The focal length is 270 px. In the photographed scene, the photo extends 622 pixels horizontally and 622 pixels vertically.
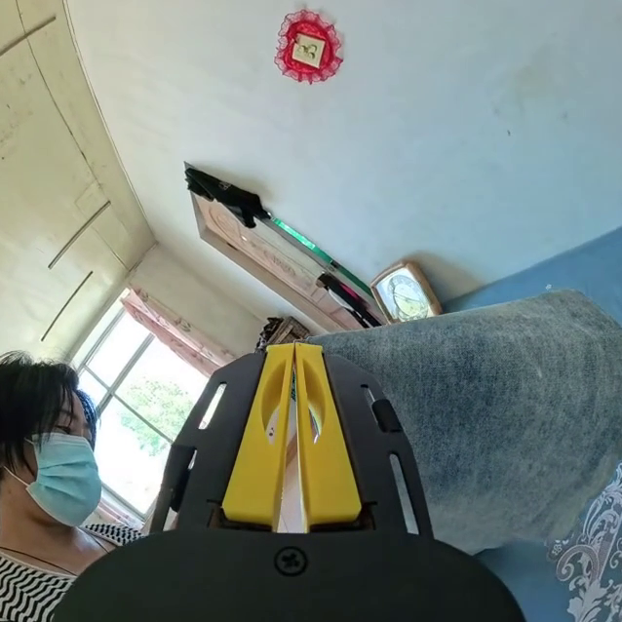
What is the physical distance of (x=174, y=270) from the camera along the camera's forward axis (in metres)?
3.777

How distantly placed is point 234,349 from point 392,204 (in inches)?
119.29

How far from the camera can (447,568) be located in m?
0.036

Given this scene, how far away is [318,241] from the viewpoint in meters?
1.712

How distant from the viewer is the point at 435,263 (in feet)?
4.134

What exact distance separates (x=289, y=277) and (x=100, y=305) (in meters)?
3.256

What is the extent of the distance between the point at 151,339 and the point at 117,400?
117.4 centimetres

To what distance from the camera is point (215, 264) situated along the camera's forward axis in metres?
3.192

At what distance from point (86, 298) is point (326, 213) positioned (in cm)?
370.4

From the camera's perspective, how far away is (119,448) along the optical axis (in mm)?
3381

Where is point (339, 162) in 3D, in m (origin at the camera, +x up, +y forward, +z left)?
(0.652, 1.115, -0.130)

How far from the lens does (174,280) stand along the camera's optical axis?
375.3 centimetres

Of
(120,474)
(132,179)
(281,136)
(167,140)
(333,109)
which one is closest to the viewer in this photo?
(333,109)

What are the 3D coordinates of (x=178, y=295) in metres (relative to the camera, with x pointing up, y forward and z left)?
(0.262, 3.719, 1.921)

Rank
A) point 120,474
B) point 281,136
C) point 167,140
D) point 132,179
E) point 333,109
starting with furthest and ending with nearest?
point 120,474 → point 132,179 → point 167,140 → point 281,136 → point 333,109

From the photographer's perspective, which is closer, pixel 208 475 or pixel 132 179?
pixel 208 475

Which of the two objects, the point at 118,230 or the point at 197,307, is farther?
the point at 197,307

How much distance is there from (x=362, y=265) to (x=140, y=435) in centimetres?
414.2

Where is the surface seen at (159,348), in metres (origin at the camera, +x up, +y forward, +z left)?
(-0.534, 3.848, 2.378)

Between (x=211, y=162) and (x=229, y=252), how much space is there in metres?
1.247

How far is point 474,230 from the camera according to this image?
0.978 metres

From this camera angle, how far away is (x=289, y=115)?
1022 millimetres

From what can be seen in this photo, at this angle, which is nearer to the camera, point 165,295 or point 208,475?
point 208,475
